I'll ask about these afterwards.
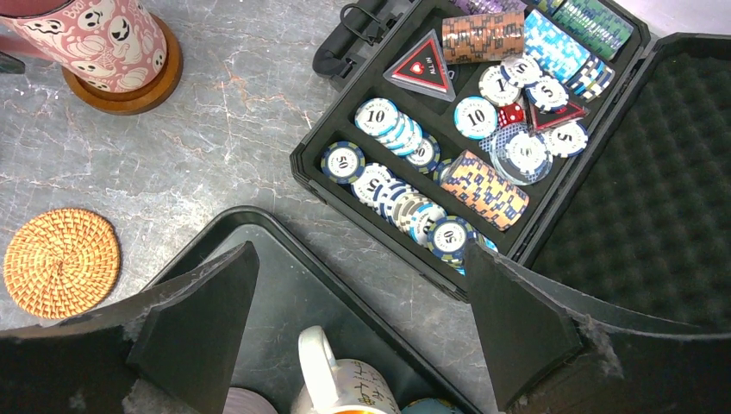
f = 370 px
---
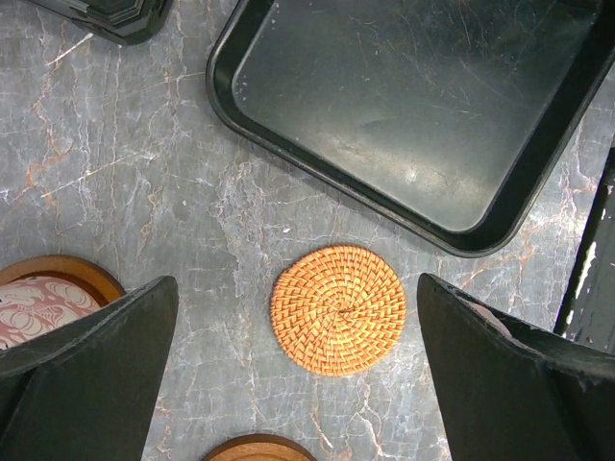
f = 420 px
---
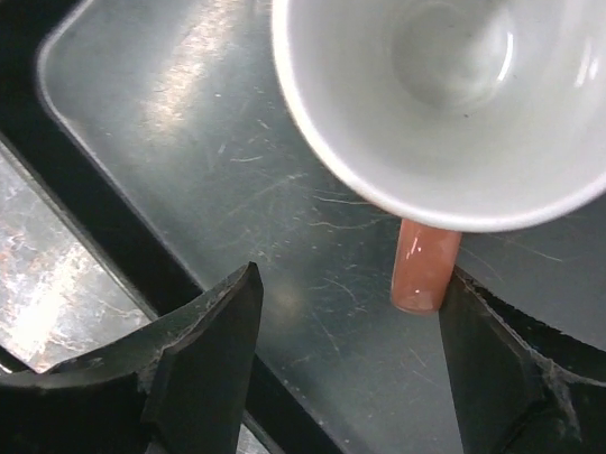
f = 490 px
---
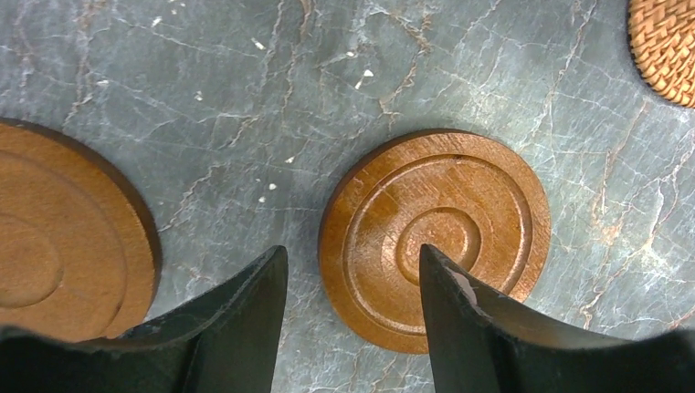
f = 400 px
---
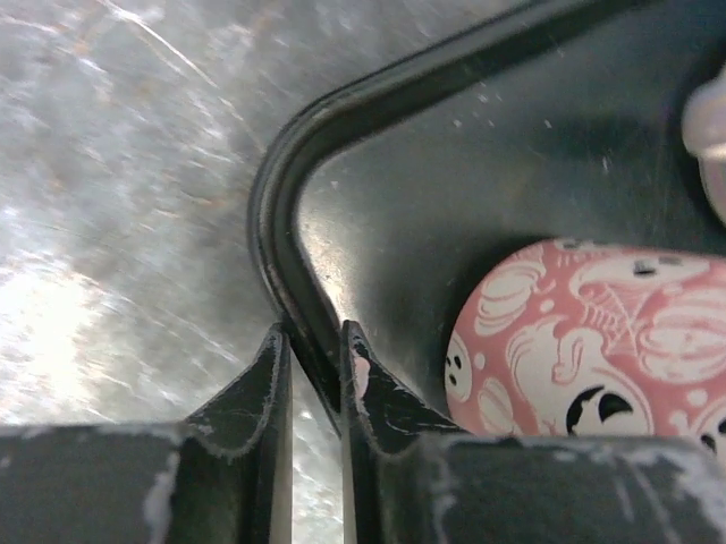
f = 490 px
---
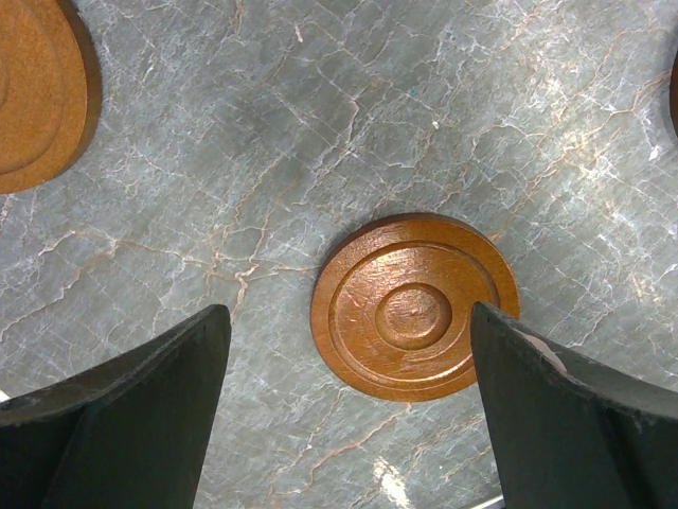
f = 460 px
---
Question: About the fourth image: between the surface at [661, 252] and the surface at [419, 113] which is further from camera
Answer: surface at [661, 252]

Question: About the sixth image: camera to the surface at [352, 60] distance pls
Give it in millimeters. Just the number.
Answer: 201

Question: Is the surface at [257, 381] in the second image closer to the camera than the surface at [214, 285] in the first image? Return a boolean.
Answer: False

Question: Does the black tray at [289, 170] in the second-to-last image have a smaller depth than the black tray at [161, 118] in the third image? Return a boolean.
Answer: True

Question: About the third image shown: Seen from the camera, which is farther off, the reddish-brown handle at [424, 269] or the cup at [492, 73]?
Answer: cup

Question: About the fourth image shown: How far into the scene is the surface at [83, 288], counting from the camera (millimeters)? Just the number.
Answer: 160

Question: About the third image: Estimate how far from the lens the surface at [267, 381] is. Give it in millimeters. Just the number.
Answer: 241

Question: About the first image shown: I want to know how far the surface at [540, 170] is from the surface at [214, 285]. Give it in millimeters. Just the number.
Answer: 314

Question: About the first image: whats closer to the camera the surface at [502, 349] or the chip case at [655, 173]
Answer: surface at [502, 349]

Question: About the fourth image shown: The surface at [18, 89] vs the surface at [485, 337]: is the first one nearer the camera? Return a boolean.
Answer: False

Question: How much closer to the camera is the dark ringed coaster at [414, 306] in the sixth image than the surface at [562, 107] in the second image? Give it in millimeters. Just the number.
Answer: 66

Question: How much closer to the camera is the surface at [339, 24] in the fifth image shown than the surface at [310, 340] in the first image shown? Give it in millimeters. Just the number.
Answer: 120

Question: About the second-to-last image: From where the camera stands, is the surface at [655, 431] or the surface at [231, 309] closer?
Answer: surface at [655, 431]

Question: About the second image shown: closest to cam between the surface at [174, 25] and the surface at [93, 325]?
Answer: surface at [93, 325]

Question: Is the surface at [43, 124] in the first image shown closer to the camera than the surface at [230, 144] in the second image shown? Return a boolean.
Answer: False

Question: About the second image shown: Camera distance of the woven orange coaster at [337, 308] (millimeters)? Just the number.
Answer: 303

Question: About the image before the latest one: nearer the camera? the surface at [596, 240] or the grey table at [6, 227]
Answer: grey table at [6, 227]

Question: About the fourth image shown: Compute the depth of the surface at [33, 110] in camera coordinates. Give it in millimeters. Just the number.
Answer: 146

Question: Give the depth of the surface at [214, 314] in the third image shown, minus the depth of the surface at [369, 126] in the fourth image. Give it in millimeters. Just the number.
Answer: -63

